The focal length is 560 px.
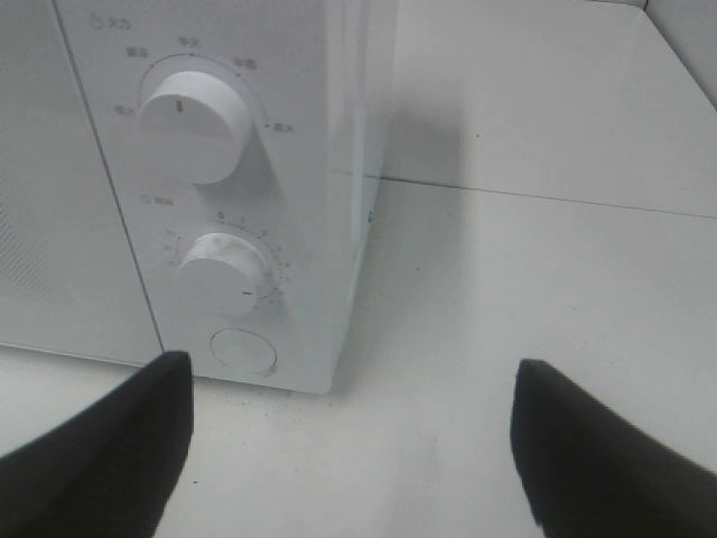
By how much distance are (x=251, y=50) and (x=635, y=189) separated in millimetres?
432

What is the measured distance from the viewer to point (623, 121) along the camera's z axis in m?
0.61

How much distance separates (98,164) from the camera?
22.5 centimetres

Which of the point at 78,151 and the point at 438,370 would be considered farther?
the point at 438,370

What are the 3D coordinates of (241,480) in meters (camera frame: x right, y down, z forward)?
(-0.060, 0.118, 0.286)

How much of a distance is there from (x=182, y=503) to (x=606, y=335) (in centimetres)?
27.7

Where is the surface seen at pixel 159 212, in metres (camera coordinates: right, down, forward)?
(-0.083, -0.015, 0.235)

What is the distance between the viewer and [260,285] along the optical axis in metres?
0.24

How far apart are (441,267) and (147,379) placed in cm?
33.2

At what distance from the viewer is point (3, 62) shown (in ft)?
0.66

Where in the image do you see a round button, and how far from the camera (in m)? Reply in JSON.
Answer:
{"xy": [242, 349], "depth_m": 0.287}

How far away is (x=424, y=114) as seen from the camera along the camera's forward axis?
602 millimetres

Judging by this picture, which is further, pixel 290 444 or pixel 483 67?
pixel 483 67

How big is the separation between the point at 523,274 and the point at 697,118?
1.186 feet

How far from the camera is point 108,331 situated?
0.968 feet

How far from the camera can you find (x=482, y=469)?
0.973 ft

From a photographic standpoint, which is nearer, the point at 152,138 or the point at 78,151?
the point at 152,138

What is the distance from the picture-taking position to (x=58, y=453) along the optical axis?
7.6cm
